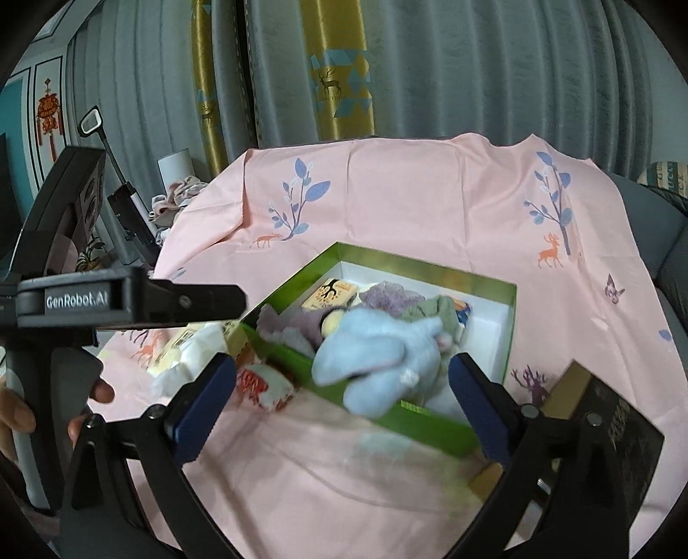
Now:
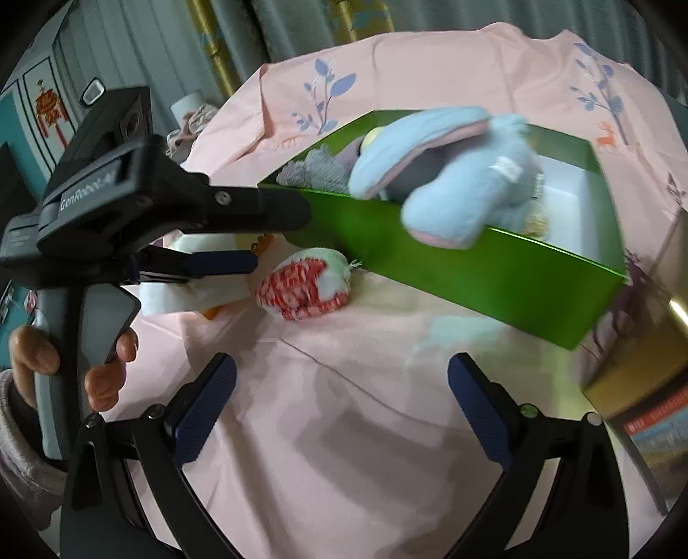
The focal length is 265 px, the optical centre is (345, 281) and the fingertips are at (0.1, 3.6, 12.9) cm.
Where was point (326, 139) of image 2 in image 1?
[297, 276]
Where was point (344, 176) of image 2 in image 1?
[309, 349]
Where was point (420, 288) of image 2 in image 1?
[352, 415]
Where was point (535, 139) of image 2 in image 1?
[471, 283]
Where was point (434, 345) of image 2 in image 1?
[362, 452]
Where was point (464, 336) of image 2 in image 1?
[384, 447]
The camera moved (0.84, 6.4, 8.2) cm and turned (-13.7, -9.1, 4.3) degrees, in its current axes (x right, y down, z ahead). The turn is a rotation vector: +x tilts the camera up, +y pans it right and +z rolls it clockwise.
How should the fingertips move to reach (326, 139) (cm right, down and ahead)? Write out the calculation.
Match in image 1: (297, 276)
Lens distortion: too large to triangulate
Depth by eye: about 24.6 cm
Right of the camera: about -2.0 cm
Down from the camera: about -14.8 cm
Offset = (right, down, depth) - fingertips = (-2.0, -14.8, 24.6) - (0.1, 3.6, 12.9) = (-2.1, -18.4, 11.7) cm
Between the fingers? no
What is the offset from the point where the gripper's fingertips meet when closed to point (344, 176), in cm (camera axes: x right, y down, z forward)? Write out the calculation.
Match in image 1: (309, 349)
Lens distortion: too large to triangulate
Depth by eye: about 14.5 cm
Right of the camera: about -0.1 cm
Down from the camera: about -6.0 cm
Offset = (right, down, depth) - fingertips = (-0.1, -6.0, 14.5) - (0.1, 3.6, 12.9) = (-0.2, -9.6, 1.6) cm
Between the fingers? no
